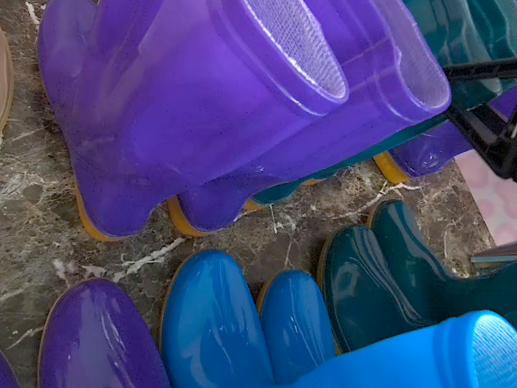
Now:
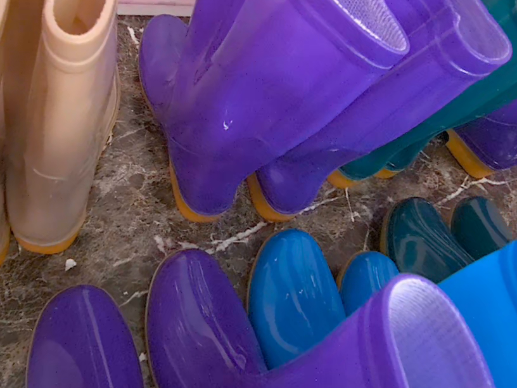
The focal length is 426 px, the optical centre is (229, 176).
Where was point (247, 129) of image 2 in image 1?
[161, 157]
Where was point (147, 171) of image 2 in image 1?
[47, 181]
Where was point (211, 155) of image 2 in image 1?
[120, 176]
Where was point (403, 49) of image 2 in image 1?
[342, 96]
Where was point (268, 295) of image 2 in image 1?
[184, 327]
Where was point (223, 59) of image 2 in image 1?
[133, 73]
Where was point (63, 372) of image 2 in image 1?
out of view
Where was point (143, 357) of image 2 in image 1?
out of view
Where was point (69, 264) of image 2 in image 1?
out of view
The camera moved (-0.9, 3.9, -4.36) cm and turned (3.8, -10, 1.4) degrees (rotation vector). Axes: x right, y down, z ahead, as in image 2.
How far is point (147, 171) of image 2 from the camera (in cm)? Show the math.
In image 1: (47, 181)
Lens distortion: small
Corrected for the turn = (47, 181) rotated by (-3.8, 10, -1.4) degrees = (130, 212)
Parallax in y = 212 - 171 = 41 px
Pixels from centre = 212 - 176 = 36 px
Depth = (focal length × move down - pixels from centre × move ahead) / parallax = (426 × 3.9 - 36 × (-4.36)) / 41 = (1661.4 - (-156.96)) / 41 = 1818.36 / 41 = 44.4 cm
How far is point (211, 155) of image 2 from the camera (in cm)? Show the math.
In image 1: (120, 176)
Lens distortion: small
Corrected for the turn = (120, 176) rotated by (-3.8, 10, -1.4) degrees = (197, 206)
Parallax in y = 206 - 155 = 51 px
Pixels from centre = 206 - 176 = 30 px
Depth = (focal length × move down - pixels from centre × move ahead) / parallax = (426 × 3.9 - 30 × (-4.36)) / 51 = (1661.4 - (-130.8)) / 51 = 1792.2 / 51 = 35.1 cm
